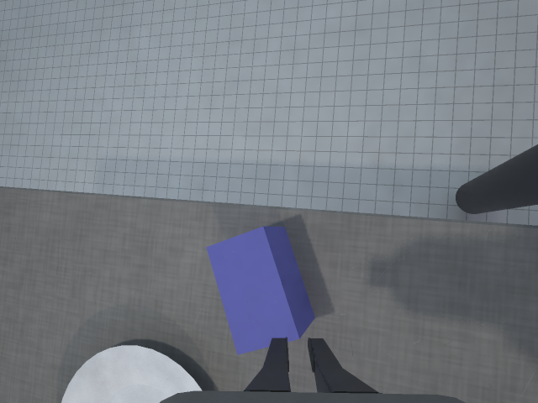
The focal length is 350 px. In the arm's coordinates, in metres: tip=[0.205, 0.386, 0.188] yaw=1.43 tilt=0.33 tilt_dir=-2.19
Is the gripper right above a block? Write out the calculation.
Block: pixel (261, 288)
Where the gripper would land: (333, 293)
Gap right in the image ≈ -0.040 m
Gap up in the image ≈ 0.011 m
Image right, in the arm's axes = (cos(yaw), sin(yaw)) = (cos(1.43), sin(1.43)) = (0.140, 0.990)
Image up, in the arm's axes = (-sin(yaw), cos(yaw)) = (-0.990, 0.140)
Move = gap right * image right + gap up * image up = -0.040 * (0.140, 0.990) + 0.011 * (-0.990, 0.140) = (-0.016, -0.038) m
Target = tip + move = (0.205, 0.386) + (-0.016, -0.038) = (0.189, 0.348) m
Distance to move = sqrt((-0.016)^2 + (-0.038)^2) = 0.041 m
Lined up (within 0.02 m)? 0.041 >= 0.02, so no
